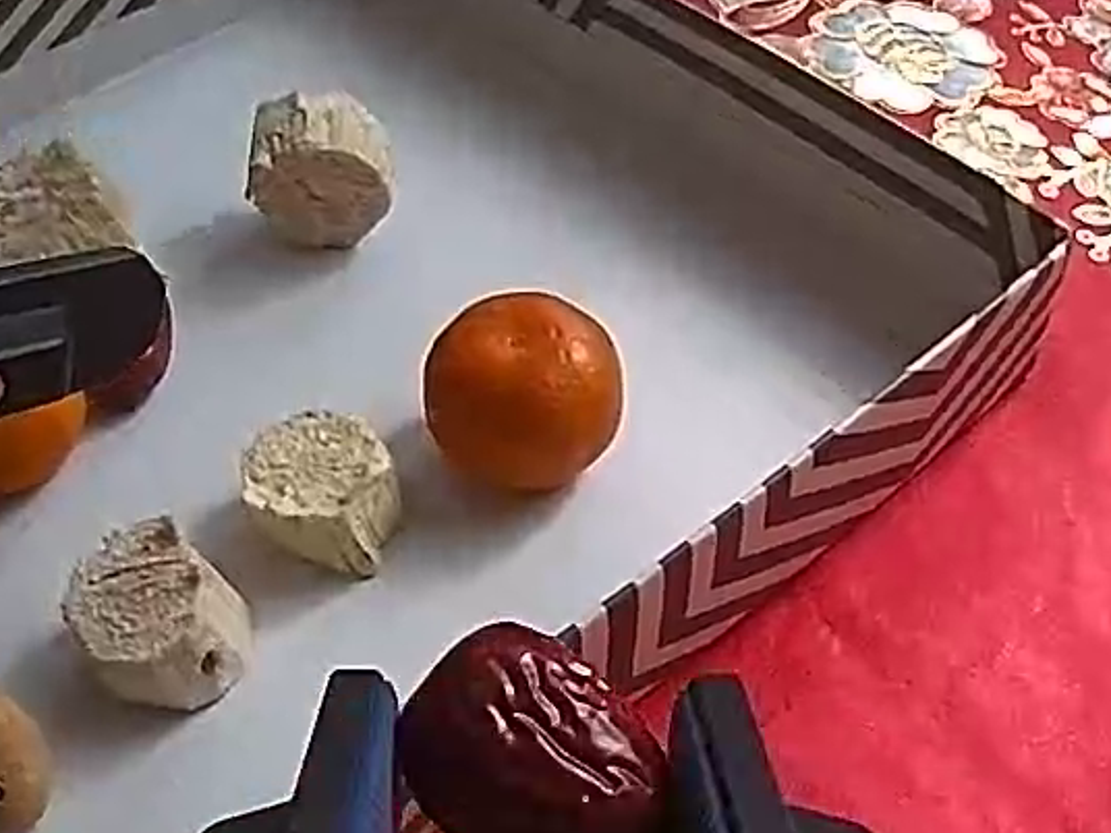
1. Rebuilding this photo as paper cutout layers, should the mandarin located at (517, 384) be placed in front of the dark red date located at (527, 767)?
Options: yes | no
no
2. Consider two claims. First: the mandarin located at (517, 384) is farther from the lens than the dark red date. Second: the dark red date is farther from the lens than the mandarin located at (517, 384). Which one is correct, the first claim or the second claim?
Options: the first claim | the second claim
the first claim
